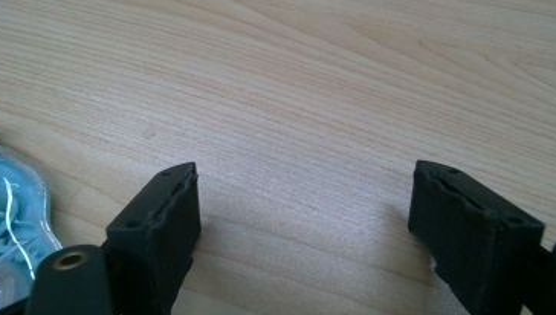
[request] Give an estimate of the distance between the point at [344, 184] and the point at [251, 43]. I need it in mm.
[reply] Approximately 78 millimetres.
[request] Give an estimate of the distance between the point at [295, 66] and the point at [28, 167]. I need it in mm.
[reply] Approximately 105 millimetres.
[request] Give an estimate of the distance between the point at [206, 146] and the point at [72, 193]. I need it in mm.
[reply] Approximately 48 millimetres.
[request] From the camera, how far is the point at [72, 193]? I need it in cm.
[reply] Approximately 11.2 centimetres.
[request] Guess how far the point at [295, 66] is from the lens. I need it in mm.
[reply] Approximately 142 millimetres.
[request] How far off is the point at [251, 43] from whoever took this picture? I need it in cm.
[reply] Approximately 15.0 centimetres.
